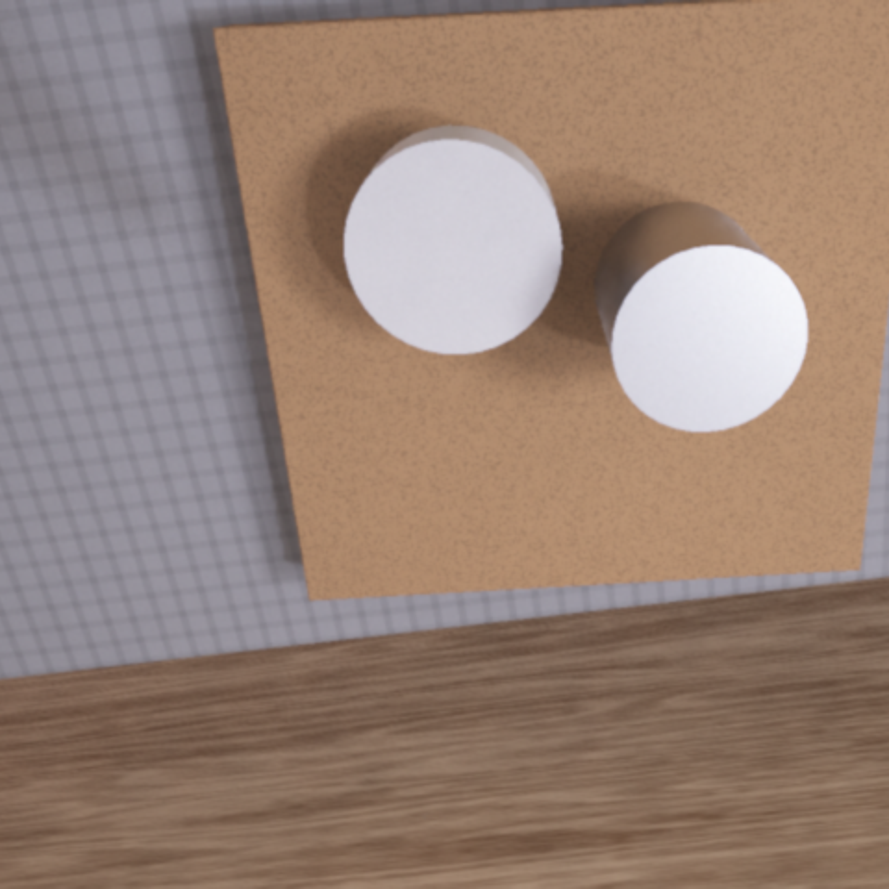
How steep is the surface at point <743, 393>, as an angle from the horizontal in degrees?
0
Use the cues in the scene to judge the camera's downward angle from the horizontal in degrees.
65
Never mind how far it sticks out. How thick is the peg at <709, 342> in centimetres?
4.5
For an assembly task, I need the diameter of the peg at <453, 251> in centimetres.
5.2
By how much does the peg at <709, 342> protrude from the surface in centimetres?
4.8
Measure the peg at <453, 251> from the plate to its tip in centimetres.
2.4
